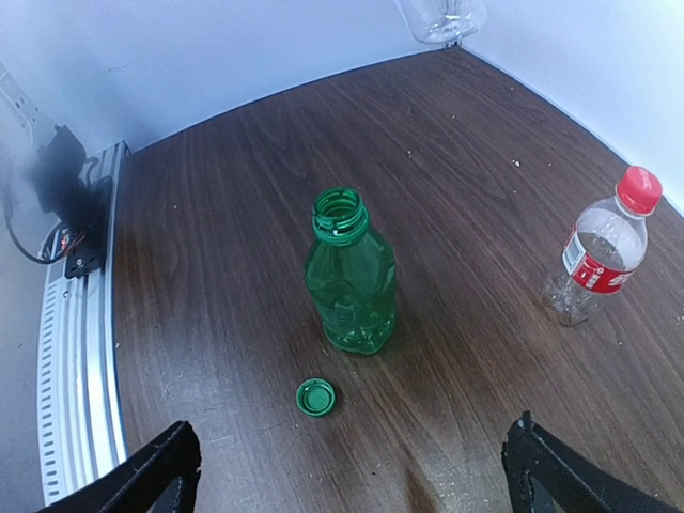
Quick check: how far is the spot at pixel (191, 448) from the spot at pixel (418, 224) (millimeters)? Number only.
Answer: 326
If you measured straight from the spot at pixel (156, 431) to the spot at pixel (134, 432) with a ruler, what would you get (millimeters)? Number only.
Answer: 27
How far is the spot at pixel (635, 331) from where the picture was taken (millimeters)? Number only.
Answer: 270
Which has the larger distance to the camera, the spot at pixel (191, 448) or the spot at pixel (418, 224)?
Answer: spot at pixel (418, 224)
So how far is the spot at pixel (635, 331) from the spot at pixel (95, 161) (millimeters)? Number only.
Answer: 845
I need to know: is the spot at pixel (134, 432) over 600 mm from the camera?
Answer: No
